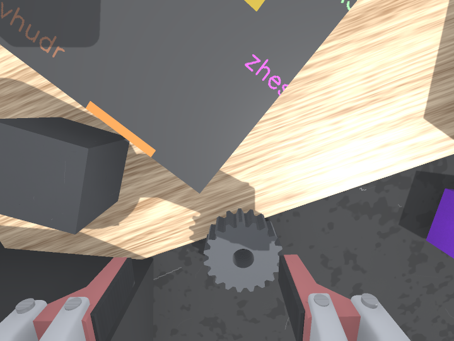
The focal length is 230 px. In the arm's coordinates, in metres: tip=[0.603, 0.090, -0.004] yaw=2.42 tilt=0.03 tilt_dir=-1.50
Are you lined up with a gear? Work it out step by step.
Gear: pixel (243, 260)
Going straight down, the gripper lands at: (212, 231)
Error right in the picture ≈ 0.017 m
Error up in the picture ≈ -0.012 m
Picture right, in the arm's axes = (cos(yaw), sin(yaw)) = (cos(2.42), sin(2.42)) = (-0.751, 0.661)
Picture up, in the arm's axes = (-sin(yaw), cos(yaw)) = (-0.661, -0.751)
Move = error right * picture right + error up * picture up = 0.017 * (-0.751, 0.661) + (-0.012) * (-0.661, -0.751) = (-0.005, 0.020) m
Goal = tip + move = (0.603, 0.090) + (-0.005, 0.020) = (0.598, 0.110) m
Length of the move = sqrt((-0.005)^2 + 0.020^2) = 0.021 m
Lined up (within 0.02 m)? 0.021 >= 0.02, so no
